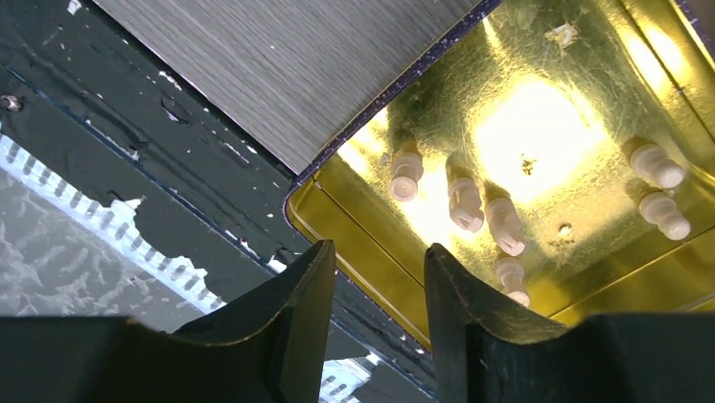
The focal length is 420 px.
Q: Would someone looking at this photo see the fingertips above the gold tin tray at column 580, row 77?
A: No.
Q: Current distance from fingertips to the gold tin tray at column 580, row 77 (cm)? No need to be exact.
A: 13 cm in a straight line.
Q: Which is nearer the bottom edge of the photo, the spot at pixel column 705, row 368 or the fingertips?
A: The spot at pixel column 705, row 368 is closer to the bottom edge than the fingertips.
